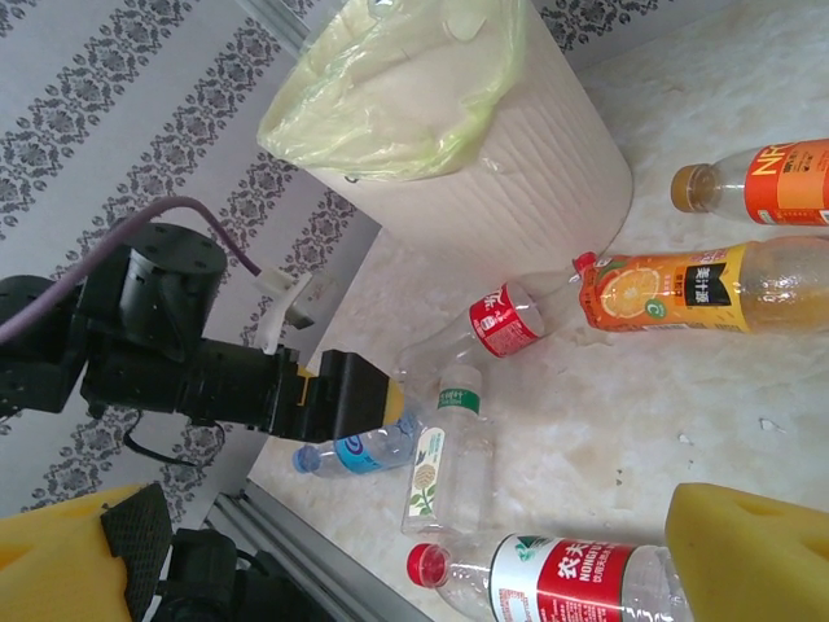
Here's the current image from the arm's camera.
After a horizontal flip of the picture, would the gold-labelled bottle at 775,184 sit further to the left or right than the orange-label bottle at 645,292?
left
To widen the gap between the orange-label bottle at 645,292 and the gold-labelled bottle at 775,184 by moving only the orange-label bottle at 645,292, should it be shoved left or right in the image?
left
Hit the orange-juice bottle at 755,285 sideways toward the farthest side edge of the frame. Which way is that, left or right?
left
